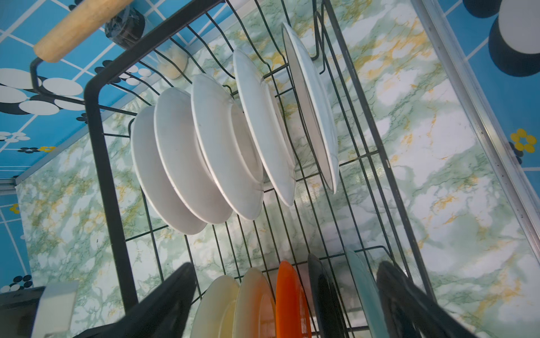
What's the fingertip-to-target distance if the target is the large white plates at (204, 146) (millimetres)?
112
